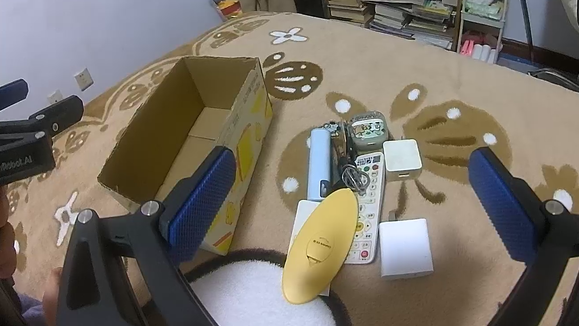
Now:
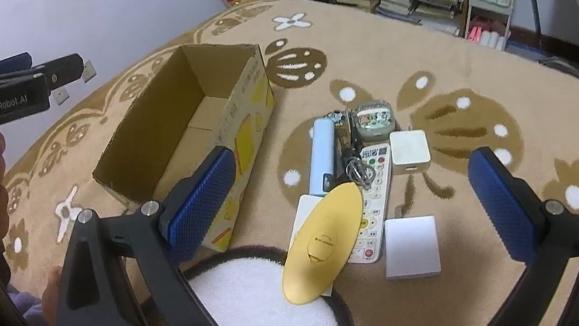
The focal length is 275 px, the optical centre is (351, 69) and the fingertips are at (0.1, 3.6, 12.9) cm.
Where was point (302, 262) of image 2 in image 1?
[301, 264]
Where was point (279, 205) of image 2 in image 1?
[278, 210]
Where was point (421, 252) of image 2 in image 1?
[414, 253]
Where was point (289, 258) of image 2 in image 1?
[288, 260]
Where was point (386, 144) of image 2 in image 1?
[379, 152]
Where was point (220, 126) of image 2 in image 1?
[223, 136]
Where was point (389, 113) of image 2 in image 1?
[382, 123]
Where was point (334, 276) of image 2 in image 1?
[331, 276]
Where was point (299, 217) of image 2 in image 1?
[297, 221]
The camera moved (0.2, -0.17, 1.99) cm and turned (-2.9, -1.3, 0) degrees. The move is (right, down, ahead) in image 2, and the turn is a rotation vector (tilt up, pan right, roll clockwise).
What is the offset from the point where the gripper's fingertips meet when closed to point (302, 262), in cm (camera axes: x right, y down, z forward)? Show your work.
Same point in image 1: (301, 264)
Lens distortion: large, but it mostly cancels out here
Corrected for the turn = (301, 264) rotated by (2.9, 1.3, 0) degrees = (309, 243)
Parallax in y = 243 - 262 = -19 px
Pixels from centre = 243 - 69 = 174 px
Depth = (focal length * move down - pixels from centre * move ahead) / parallax = (275 * (-0.17) - 174 * 1.99) / (-19) = (-46.75 - 346.26) / (-19) = -393.01 / (-19) = 20.7 cm
Right of the camera: about -4.6 cm
Down from the camera: about 18.0 cm
From the fingertips = (right, down, depth) - fingertips = (-4.6, 18.0, 20.7) - (0.1, 3.6, 12.9) = (-4.7, 14.4, 7.8) cm
Is that point where the fingertips would close? no
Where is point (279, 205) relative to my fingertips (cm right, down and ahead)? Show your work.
Same point in image 1: (278, 210)
Lens distortion: too large to triangulate
Depth by eye: about 28.8 cm
Right of the camera: about -8.6 cm
Down from the camera: about 16.0 cm
From the fingertips = (right, down, depth) - fingertips = (-8.6, 16.0, 28.8) - (0.1, 3.6, 12.9) = (-8.7, 12.4, 15.9) cm
Is that point where the fingertips would close? no
